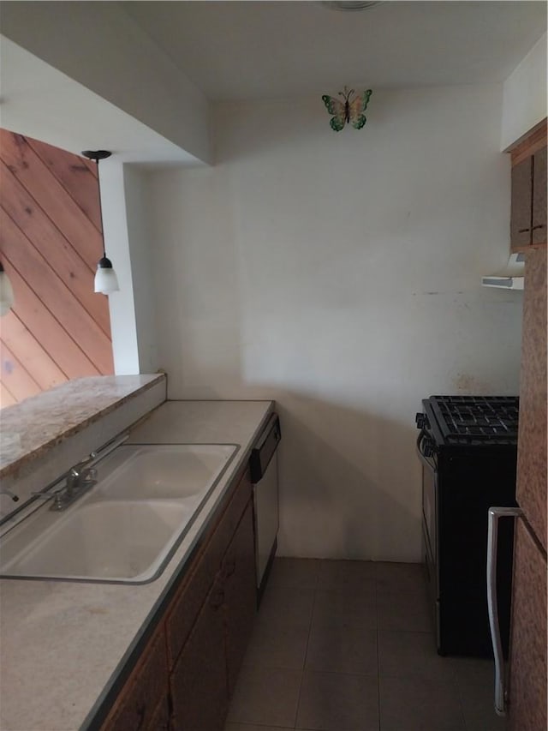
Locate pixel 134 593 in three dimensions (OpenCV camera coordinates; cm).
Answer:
(-32, 53, 131)

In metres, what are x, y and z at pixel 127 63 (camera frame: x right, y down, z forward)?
(-0.44, -0.91, 1.69)

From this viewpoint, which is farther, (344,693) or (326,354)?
(326,354)

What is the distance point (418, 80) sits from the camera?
242 cm

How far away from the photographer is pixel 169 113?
210 centimetres

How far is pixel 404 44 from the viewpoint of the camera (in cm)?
200

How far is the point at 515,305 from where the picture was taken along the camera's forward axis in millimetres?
2654

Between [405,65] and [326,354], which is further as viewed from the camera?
[326,354]

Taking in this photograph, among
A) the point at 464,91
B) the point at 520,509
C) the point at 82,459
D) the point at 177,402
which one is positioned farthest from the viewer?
the point at 177,402

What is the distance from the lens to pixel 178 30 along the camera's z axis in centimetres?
181

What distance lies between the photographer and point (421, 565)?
2.97 metres

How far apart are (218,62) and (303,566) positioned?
94.8 inches

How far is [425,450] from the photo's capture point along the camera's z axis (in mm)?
2326

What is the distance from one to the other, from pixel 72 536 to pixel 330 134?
2.07 meters

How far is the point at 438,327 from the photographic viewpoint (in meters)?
2.74

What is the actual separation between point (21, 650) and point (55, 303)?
6.30 ft

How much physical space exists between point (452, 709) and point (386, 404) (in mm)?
1329

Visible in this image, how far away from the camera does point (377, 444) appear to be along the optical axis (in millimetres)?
2896

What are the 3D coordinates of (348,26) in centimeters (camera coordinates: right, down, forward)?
(24, -110, 182)

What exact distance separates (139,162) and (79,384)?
1.05m

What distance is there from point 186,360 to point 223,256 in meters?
0.58

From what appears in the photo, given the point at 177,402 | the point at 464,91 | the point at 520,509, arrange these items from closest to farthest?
the point at 520,509, the point at 464,91, the point at 177,402
